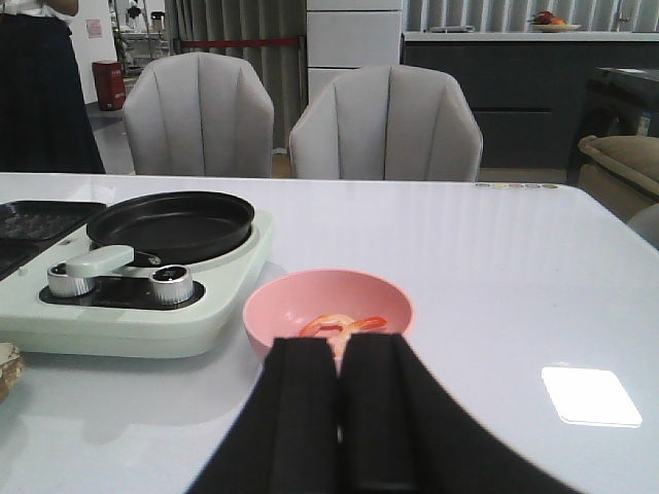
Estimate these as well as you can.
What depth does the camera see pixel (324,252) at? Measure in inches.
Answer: about 24.9 inches
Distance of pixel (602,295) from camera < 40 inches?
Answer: yes
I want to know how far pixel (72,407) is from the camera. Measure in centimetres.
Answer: about 37.7 centimetres
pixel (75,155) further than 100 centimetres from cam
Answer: yes
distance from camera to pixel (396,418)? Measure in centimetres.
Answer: about 8.7 centimetres
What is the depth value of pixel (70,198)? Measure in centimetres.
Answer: about 82.6 centimetres
